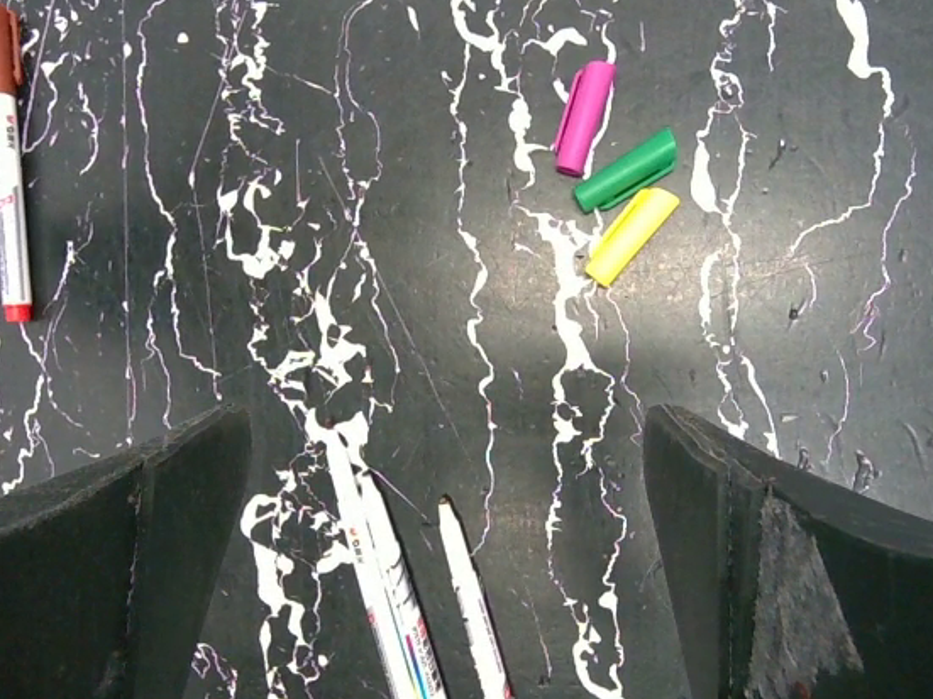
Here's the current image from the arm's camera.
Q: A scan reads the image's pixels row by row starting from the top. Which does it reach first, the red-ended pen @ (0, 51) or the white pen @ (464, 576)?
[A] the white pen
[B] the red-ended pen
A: [B]
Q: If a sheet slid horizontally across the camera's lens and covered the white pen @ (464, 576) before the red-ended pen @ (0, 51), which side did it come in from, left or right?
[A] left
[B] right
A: [B]
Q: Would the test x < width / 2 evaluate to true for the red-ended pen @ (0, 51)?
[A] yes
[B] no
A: [A]
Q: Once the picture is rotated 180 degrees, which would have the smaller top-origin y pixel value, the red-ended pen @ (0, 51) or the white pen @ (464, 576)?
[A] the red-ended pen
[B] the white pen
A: [B]
